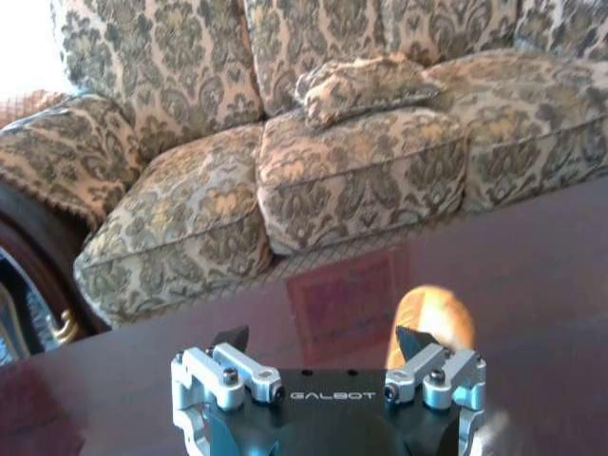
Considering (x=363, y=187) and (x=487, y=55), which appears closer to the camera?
(x=363, y=187)

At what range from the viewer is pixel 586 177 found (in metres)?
0.823

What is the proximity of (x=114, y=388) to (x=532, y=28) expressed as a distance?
1557mm

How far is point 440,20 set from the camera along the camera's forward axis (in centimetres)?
122.6

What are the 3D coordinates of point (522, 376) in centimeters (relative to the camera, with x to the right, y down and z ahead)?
(20.6, 10.4, 29.1)

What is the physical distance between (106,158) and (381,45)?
3.600 ft

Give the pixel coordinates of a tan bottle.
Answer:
(432,317)

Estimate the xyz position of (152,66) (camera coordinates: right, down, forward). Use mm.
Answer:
(-612, -496, 1222)

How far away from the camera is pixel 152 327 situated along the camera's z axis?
0.461 m

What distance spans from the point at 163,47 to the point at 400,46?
946mm

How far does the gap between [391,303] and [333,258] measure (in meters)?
0.455

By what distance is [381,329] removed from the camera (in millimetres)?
369

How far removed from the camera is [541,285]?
0.356 m

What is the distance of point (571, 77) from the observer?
85.5cm

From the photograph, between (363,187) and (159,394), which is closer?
(159,394)

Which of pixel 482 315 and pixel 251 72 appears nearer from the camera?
pixel 482 315

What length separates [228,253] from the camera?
32.56 inches

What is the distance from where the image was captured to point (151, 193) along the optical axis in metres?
0.935
